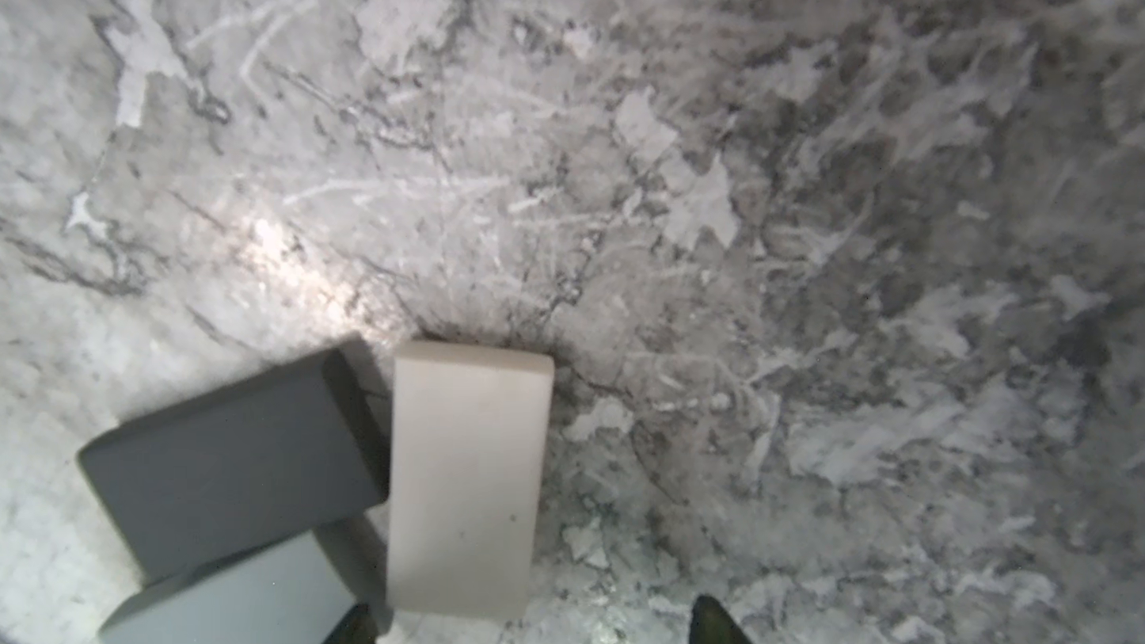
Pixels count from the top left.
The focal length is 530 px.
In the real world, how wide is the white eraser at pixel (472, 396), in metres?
A gripper closing on the white eraser at pixel (472, 396) needs an opening of about 0.025 metres.
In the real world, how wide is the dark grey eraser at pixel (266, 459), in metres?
A gripper closing on the dark grey eraser at pixel (266, 459) needs an opening of about 0.026 metres.
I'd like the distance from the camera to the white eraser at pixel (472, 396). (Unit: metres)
Relative to the camera, the white eraser at pixel (472, 396) sits at a depth of 0.085 metres.
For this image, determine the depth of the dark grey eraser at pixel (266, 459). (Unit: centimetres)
The estimated depth of the dark grey eraser at pixel (266, 459) from the camera is 8.8 centimetres.
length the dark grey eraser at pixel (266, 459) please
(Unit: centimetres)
The actual length of the dark grey eraser at pixel (266, 459) is close to 4.7 centimetres.
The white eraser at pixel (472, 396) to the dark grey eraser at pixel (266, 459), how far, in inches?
distance from the white eraser at pixel (472, 396) to the dark grey eraser at pixel (266, 459) is roughly 1.4 inches
